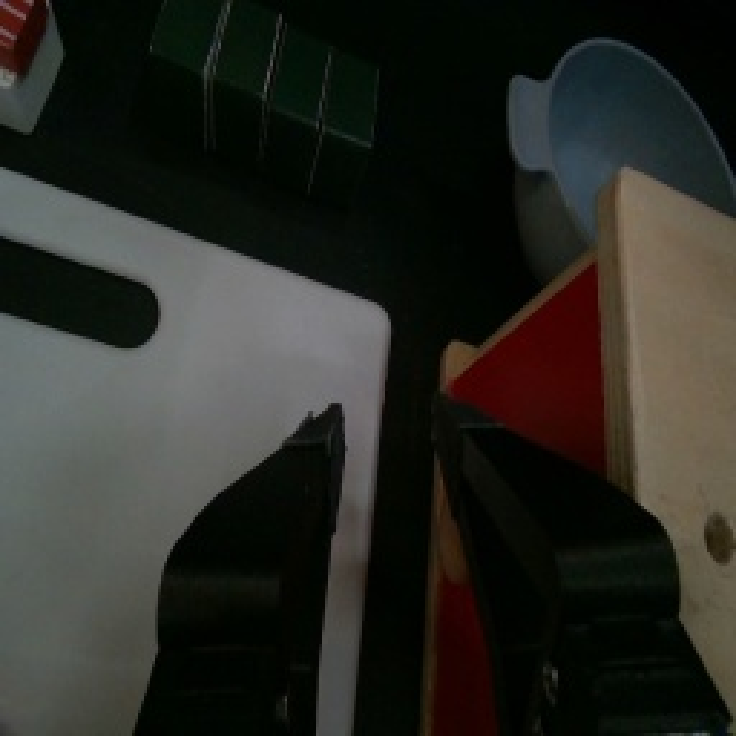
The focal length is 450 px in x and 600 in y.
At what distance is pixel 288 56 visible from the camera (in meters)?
0.190

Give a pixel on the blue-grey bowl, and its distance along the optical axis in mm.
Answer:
[608, 130], 263 mm

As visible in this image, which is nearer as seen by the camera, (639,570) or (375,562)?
(639,570)

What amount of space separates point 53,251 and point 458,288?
180 millimetres

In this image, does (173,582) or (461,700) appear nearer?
(173,582)

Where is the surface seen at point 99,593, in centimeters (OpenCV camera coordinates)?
(-9.4, 5.9, 15.5)

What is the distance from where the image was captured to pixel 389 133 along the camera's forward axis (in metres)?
0.243

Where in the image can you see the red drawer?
[539,360]

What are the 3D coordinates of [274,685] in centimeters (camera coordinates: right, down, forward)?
(-1.4, 3.5, 6.6)

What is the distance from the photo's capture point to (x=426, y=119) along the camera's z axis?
253 millimetres

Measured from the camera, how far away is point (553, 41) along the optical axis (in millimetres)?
307

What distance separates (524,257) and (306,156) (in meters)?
0.129

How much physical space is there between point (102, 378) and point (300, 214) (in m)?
0.100

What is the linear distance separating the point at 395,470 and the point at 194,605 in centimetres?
13.6

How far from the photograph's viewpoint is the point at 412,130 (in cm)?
24.8

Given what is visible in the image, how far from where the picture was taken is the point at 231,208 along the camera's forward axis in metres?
0.204

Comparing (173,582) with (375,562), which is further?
(375,562)

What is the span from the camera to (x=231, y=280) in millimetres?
196

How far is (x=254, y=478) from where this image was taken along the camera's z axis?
9.6cm
